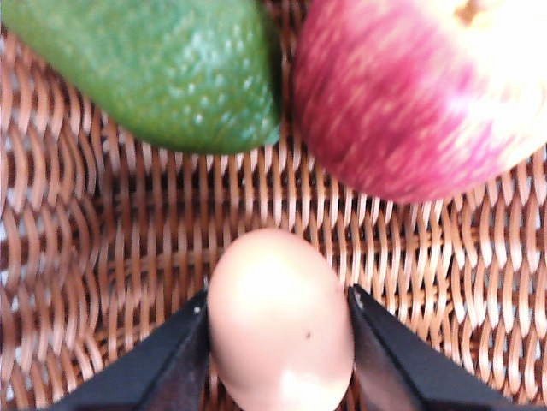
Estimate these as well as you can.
nearer the camera? the egg at (281, 321) or the spot at pixel (515, 38)
the spot at pixel (515, 38)
Tell me the distance from the viewpoint to the spot at pixel (59, 52). Use mm. No need to be exact.
87 mm
How far off is the spot at pixel (519, 393) from whoever took this picture? Use mm. No need to be exact.
134 mm
Looking at this photo, what's the depth of the spot at pixel (307, 319)? Use mm. No need to be exact.
102 mm
Range to the spot at pixel (459, 382)? Use mm. No need to be exact.
74 mm
